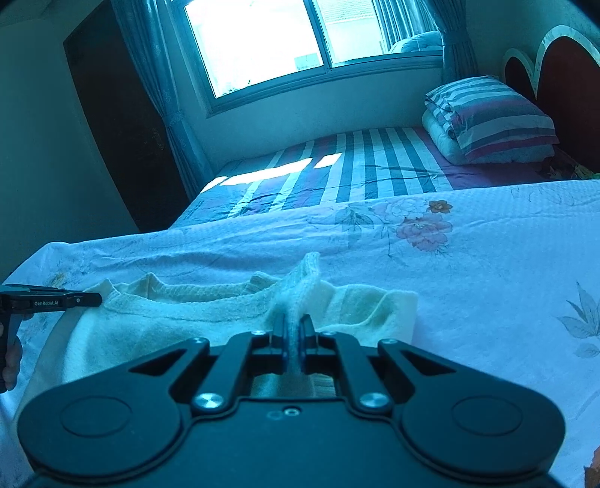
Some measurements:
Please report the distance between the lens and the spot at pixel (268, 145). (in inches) 71.1in
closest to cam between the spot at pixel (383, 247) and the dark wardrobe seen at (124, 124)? The spot at pixel (383, 247)
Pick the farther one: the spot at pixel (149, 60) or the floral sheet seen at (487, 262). The spot at pixel (149, 60)
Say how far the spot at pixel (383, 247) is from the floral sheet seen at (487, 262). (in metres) 0.103m
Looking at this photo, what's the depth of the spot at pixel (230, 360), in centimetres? 7.7cm
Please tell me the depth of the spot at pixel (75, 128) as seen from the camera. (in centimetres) 177.3cm
